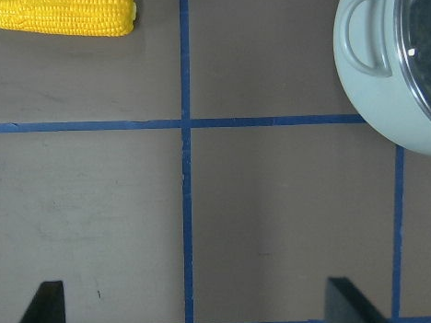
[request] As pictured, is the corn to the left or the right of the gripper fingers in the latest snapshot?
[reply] Left
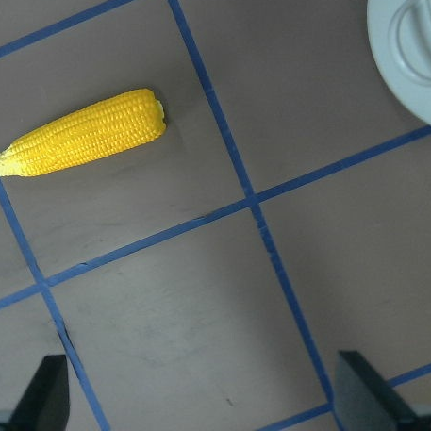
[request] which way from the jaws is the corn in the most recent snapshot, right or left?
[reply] Left
